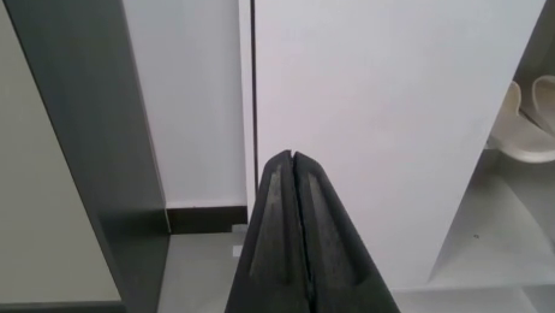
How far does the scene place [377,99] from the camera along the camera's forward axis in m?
0.391

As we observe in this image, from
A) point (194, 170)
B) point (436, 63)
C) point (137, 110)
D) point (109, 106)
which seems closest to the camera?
point (436, 63)

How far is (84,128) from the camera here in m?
0.428

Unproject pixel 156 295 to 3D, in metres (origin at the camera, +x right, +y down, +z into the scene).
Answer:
(-0.221, 0.252, 0.703)

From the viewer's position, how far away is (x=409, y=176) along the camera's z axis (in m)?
0.452

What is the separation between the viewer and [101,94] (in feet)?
1.578

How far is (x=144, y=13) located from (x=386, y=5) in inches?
15.59

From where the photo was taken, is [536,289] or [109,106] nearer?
[109,106]

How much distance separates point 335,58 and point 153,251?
495 mm

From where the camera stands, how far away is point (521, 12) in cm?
35.3

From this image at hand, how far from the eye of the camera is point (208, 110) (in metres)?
0.698

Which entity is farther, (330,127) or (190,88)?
(190,88)

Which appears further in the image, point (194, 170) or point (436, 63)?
point (194, 170)

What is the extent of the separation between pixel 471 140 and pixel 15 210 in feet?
1.655

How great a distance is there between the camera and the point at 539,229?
26.34 inches

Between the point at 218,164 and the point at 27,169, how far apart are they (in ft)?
1.281

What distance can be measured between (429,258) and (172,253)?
490mm

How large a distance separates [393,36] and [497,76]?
0.114 meters

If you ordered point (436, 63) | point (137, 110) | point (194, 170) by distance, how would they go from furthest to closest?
point (194, 170)
point (137, 110)
point (436, 63)

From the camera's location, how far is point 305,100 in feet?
1.265

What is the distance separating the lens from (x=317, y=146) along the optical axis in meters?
0.418

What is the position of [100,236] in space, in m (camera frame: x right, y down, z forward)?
(-0.216, 0.097, 0.470)

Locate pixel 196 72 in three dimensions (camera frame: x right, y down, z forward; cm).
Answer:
(-13.4, -13.6, 65.8)
